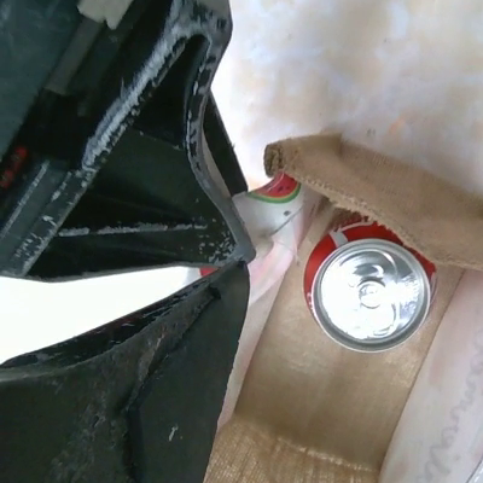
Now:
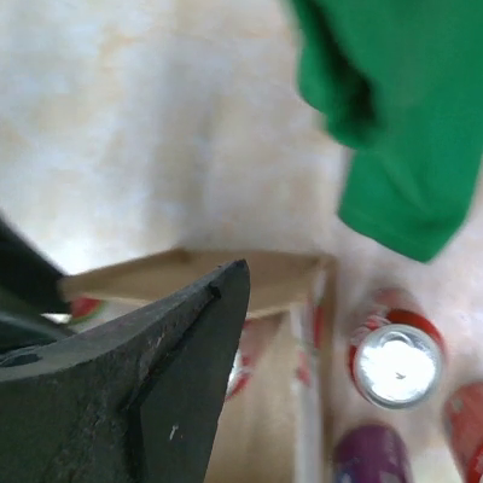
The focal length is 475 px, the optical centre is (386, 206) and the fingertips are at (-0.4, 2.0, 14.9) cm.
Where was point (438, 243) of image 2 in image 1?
out of view
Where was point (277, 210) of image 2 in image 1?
[460, 130]
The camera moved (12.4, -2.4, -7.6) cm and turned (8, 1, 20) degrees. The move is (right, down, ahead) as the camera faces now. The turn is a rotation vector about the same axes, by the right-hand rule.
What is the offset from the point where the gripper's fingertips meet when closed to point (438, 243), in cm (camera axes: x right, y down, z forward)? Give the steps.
Same point in image 1: out of view, so can't triangulate
Estimated depth ≈ 39.5 cm
Right of the camera = (x - centre x) · depth / focal length = (438 - 386) · 39.5 / 475 = 4.3 cm
Down from the camera = (y - centre y) · depth / focal length = (243 - 206) · 39.5 / 475 = 3.1 cm
From the fingertips = (right, down, depth) - fingertips = (4.3, 3.1, 39.5) - (-0.4, 2.0, 14.9) = (4.7, 1.1, 24.6) cm
If I closed now, would that point be between the fingertips? no
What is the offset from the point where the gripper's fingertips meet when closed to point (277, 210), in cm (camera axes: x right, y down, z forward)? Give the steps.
Same point in image 1: (460, 130)
Lens distortion: small
Without the rotation = (460, 130) rotated by (-8, -1, -20) degrees = (432, 177)
Disparity in x = 432 - 277 = 155 px
Pixels from centre = 432 - 386 = 46 px
Depth = (focal length · move right - pixels from centre · move ahead) / disparity = (475 · 12.4 - 46 · (-7.6)) / 155 = (5890 - (-349.6)) / 155 = 6239.6 / 155 = 40.3 cm
Right of the camera = (x - centre x) · depth / focal length = (277 - 386) · 40.3 / 475 = -9.2 cm
Down from the camera = (y - centre y) · depth / focal length = (210 - 206) · 40.3 / 475 = 0.3 cm
From the fingertips = (right, down, depth) - fingertips = (-9.2, 0.3, 40.3) - (-0.4, 2.0, 14.9) = (-8.8, -1.7, 25.4) cm
If I closed now, would that point be between the fingertips? no
